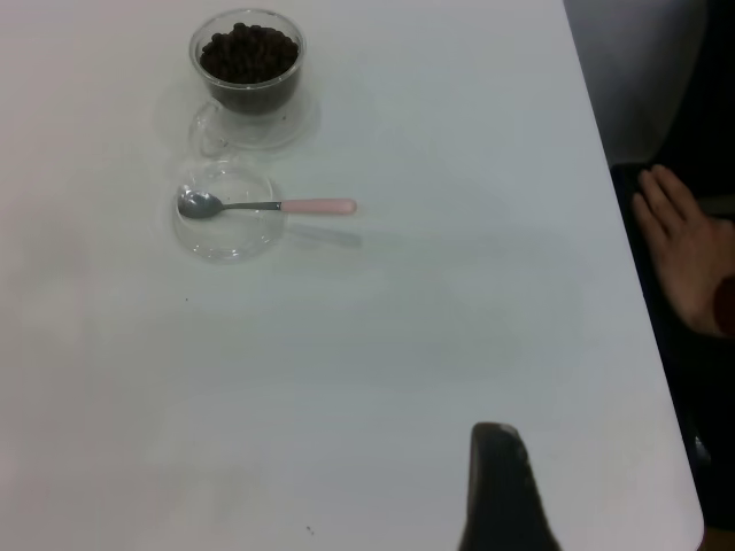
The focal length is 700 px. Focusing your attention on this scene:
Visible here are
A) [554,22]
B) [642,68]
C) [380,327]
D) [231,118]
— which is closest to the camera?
[380,327]

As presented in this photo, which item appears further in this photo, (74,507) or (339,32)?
(339,32)

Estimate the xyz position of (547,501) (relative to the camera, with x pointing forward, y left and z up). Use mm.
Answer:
(451, -119, -141)

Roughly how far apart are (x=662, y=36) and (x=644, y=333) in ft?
1.984

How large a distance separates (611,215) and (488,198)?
0.097m

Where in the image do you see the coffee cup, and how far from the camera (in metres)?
(247, 63), 0.549 metres

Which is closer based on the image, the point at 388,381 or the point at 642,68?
the point at 388,381

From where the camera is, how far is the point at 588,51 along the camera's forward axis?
39.38 inches

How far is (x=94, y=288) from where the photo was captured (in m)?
0.503

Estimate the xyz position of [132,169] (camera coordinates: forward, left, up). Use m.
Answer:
(0.554, 0.181, 0.089)

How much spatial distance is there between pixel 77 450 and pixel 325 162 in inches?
11.11

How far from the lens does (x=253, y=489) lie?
0.446 metres

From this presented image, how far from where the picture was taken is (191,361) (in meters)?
0.484

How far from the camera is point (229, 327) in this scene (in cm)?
49.7

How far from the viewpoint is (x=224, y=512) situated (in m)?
0.439

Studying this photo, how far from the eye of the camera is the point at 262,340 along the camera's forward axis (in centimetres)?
49.4

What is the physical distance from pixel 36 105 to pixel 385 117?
288mm

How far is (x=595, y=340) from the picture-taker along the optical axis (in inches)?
19.88
